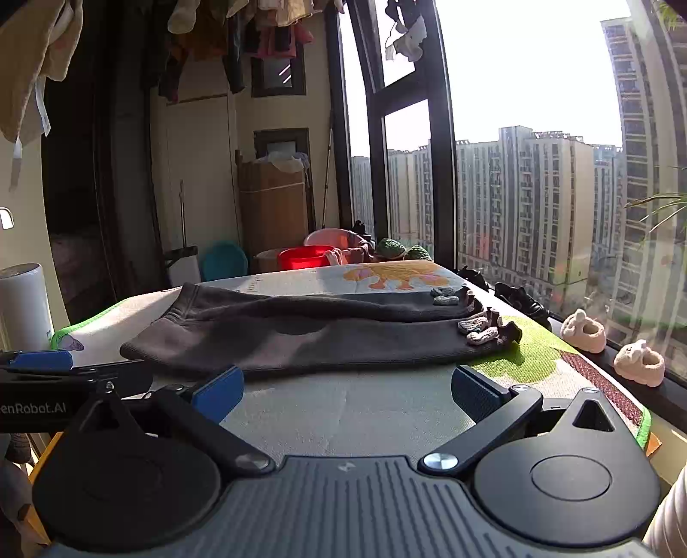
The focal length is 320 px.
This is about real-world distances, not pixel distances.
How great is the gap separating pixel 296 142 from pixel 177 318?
2332 mm

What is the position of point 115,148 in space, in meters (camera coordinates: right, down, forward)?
(-1.241, -0.767, 1.263)

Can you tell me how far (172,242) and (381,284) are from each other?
2206mm

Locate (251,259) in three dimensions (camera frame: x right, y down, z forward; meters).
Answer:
(-0.695, -0.234, 2.285)

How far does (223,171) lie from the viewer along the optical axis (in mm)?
2230

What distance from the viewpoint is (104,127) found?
1.15 metres

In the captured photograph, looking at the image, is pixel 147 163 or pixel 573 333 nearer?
pixel 573 333

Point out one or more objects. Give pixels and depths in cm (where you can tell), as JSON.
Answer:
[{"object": "printed mat", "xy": [369, 407], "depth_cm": 25.4}, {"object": "white cylinder", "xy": [25, 304]}]

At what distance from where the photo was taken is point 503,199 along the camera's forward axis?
112.5 centimetres

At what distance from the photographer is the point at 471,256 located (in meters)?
1.37

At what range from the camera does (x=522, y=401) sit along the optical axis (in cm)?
7.5

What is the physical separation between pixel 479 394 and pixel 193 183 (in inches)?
100.46

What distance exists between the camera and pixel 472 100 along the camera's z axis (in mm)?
1131

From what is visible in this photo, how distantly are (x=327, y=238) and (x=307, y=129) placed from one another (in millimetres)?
978

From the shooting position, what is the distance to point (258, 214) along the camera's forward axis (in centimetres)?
217.1

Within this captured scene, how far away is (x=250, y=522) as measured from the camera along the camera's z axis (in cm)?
4.1

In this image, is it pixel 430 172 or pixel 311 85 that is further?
pixel 311 85

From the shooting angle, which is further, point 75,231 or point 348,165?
point 348,165
